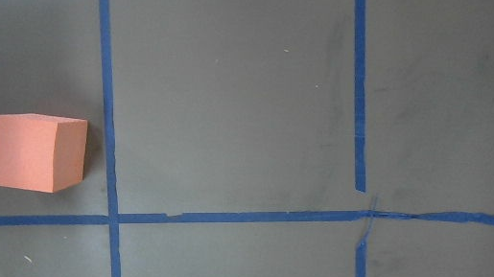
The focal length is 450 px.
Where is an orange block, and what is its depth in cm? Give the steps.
Pixel: (38, 149)
Edge pixels: (34, 189), (42, 115)
Size in the image = √((42 - 34)² + (189 - 115)²) = 74 px
Real size ≈ 6.5 cm
Depth = focal length · real size / size in the image = 450 · 6.5 / 74 = 39.5 cm
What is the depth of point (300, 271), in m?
0.437
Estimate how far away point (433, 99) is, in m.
0.410
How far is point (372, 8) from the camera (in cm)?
40.6
